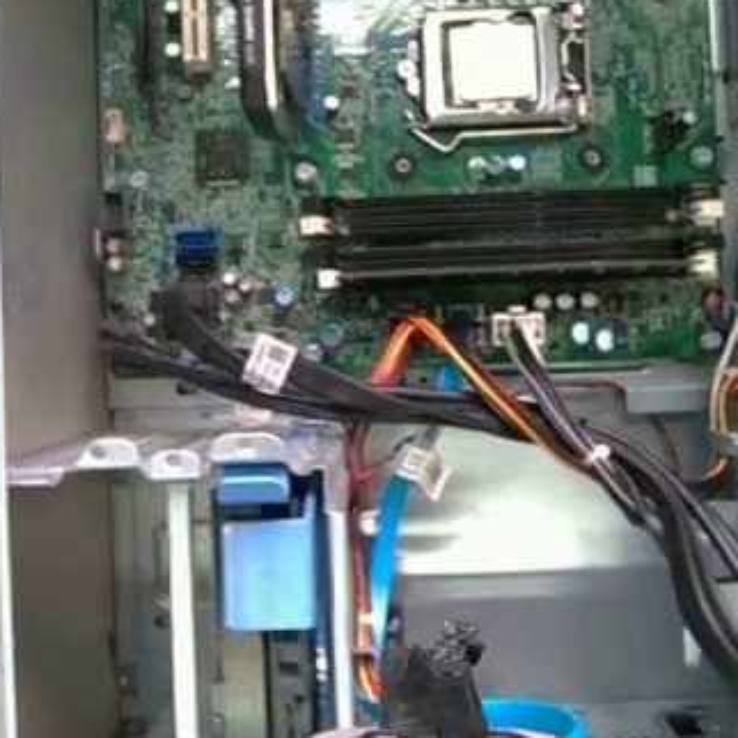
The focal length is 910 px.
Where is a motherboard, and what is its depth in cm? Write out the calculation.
Position in the image: (409, 56)
Edges: (102, 71), (711, 65)
Apparent span = √((711 − 102)² + (71 − 65)²) = 609 px
Physical span ≈ 24.4 cm
Depth = focal length × physical span ÷ apparent span = 910 × 24.4 ÷ 609 = 36.5 cm
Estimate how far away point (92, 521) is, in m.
0.35
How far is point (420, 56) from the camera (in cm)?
36.1
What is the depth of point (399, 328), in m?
0.33
